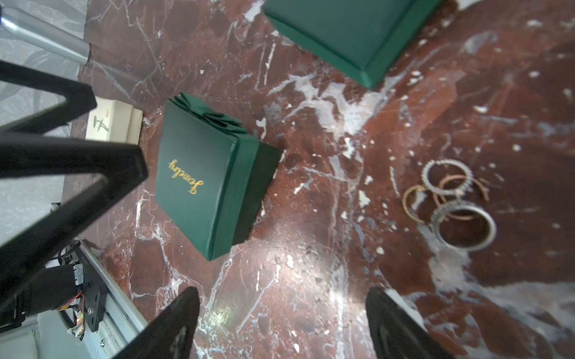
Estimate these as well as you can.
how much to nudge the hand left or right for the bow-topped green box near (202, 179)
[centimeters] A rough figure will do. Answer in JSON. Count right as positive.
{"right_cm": -5}
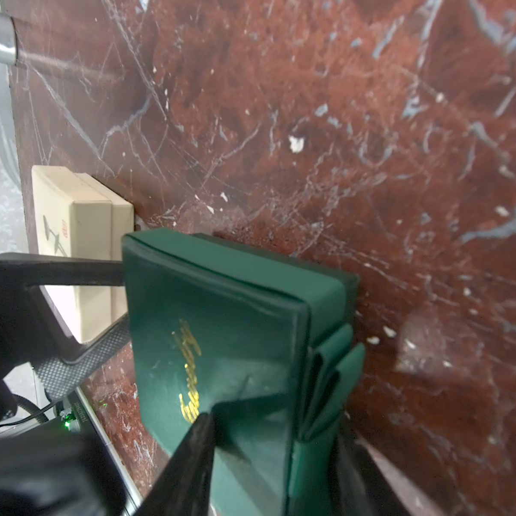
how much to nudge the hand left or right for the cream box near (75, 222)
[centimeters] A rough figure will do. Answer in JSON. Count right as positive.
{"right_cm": -11}
